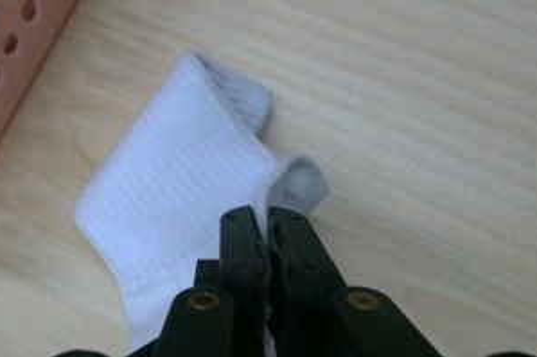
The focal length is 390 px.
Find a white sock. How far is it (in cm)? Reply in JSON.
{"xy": [166, 203], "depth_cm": 14.5}
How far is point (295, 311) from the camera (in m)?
0.077
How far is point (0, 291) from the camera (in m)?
0.164
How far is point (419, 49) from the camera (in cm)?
15.9
